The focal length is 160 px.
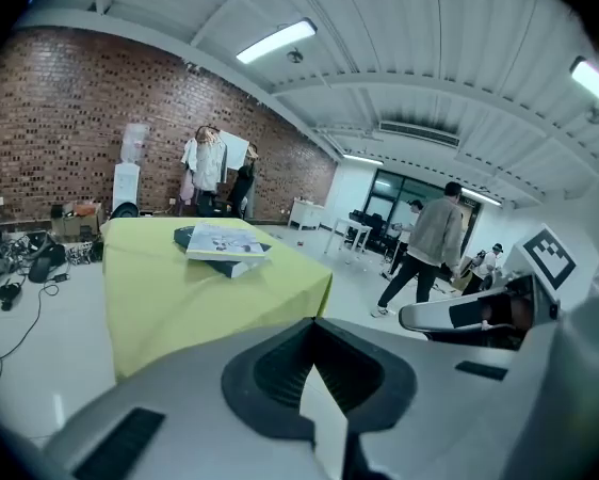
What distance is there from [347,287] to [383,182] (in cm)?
420.9

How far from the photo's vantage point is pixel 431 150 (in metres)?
2.30

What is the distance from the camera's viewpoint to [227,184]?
2729 mm

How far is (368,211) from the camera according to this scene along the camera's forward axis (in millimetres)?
4992

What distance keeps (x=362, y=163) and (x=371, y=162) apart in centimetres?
42.6

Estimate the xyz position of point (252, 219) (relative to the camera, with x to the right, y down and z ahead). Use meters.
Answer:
(-1.067, -0.468, 3.555)

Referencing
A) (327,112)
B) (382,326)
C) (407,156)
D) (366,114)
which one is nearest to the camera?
(382,326)

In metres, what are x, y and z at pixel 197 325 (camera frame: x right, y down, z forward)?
(-0.167, 0.139, 0.223)

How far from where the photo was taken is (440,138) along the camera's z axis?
6.038 ft

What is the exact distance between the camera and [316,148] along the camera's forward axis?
432.3 cm

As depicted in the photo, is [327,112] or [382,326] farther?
[327,112]

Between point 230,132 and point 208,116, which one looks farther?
point 230,132

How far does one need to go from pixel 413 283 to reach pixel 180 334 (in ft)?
12.71

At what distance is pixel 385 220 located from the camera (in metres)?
4.76

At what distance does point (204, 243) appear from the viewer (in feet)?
1.25

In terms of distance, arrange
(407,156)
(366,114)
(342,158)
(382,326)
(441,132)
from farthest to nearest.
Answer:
(342,158)
(407,156)
(366,114)
(441,132)
(382,326)

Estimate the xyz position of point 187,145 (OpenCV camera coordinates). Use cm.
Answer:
(-148.0, -122.8, 171.7)

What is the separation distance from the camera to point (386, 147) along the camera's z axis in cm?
371.3

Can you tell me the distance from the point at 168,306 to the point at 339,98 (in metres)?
3.60

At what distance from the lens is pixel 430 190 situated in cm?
409.2

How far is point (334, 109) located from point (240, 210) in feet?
9.27

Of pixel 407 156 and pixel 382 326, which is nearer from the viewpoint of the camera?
pixel 382 326

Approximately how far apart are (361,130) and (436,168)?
255.5cm
